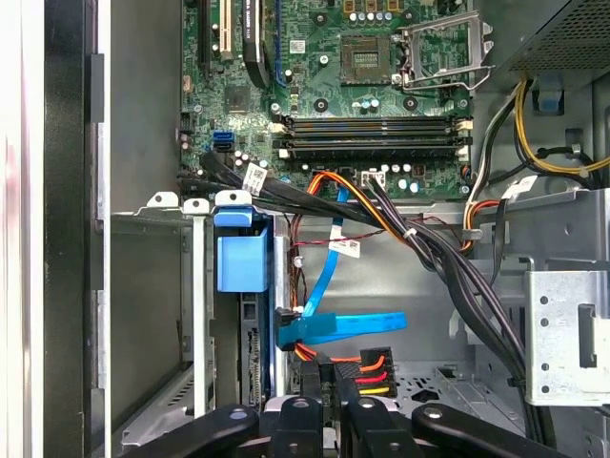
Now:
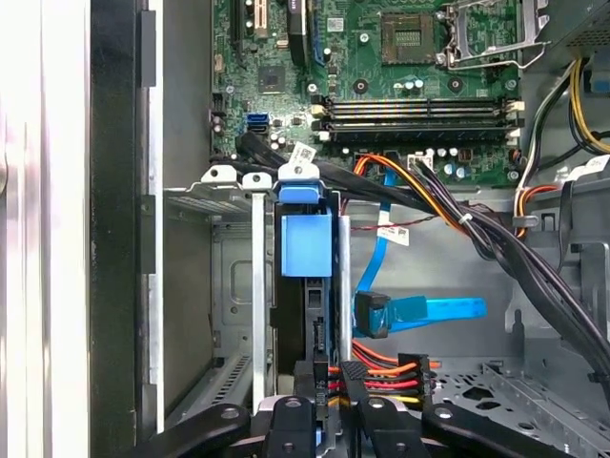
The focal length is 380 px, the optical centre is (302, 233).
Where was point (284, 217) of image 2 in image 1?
[220, 238]
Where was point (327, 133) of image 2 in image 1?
[286, 151]
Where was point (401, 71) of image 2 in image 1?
[359, 90]
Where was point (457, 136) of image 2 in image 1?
[410, 154]
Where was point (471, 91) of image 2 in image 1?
[425, 109]
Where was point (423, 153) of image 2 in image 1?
[377, 169]
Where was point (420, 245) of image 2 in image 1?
[377, 255]
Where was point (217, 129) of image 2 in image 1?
[185, 146]
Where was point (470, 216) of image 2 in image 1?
[414, 230]
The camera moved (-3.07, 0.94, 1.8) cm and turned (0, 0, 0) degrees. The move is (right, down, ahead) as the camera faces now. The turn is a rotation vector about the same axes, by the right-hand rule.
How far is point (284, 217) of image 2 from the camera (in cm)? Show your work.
Match in image 1: (220, 238)
Lens distortion: small
Without the rotation = (220, 238) rotated by (0, 0, 0) degrees = (220, 238)
Disparity in x = 220 - 284 = -64 px
Pixels from centre = 220 - 302 = -82 px
Depth = (focal length * move right - pixels from centre * move ahead) / disparity = (380 * (-3.07) - (-82) * 1.8) / (-64) = (-1166.6 - (-147.6)) / (-64) = -1019 / (-64) = 15.9 cm
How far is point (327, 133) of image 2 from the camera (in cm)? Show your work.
Match in image 1: (286, 151)
Lens distortion: small
Without the rotation = (286, 151) rotated by (0, 0, 0) degrees = (286, 151)
Disparity in x = 286 - 327 = -41 px
Pixels from centre = 286 - 302 = -16 px
Depth = (focal length * move right - pixels from centre * move ahead) / disparity = (380 * (-3.07) - (-16) * 1.8) / (-41) = (-1166.6 - (-28.8)) / (-41) = -1137.8 / (-41) = 27.8 cm
